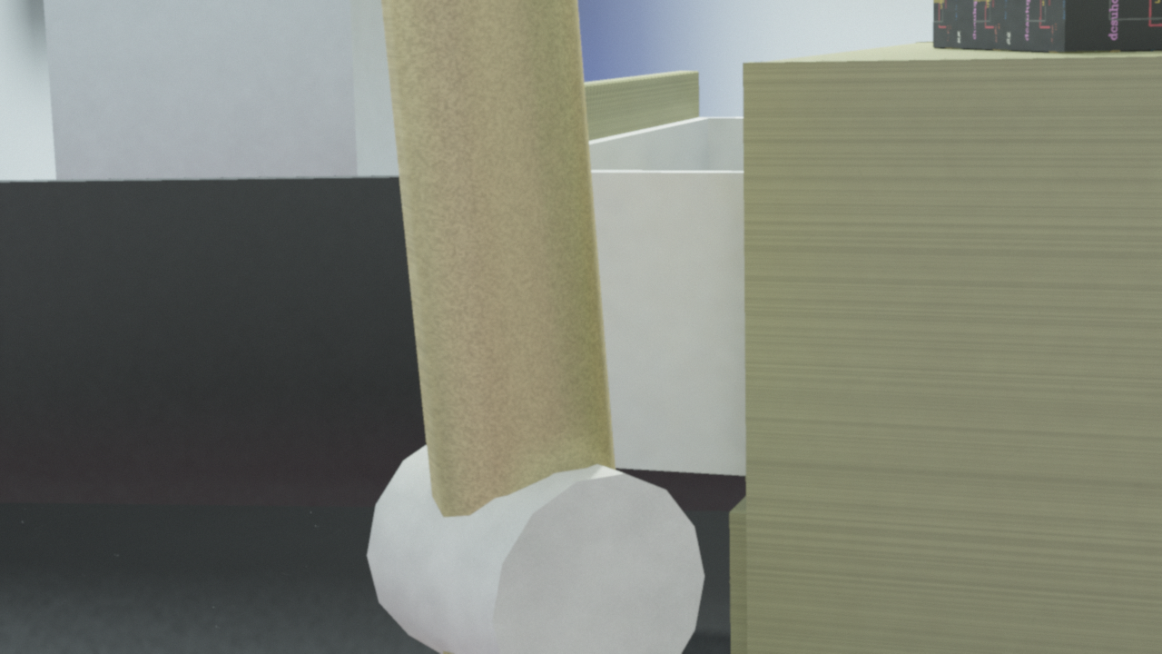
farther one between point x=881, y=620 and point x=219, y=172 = Point x=219, y=172
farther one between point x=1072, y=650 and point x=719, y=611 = Point x=719, y=611
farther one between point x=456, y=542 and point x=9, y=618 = Point x=9, y=618
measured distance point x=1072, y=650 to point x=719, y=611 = 0.45 metres
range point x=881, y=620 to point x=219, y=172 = 2.83 metres
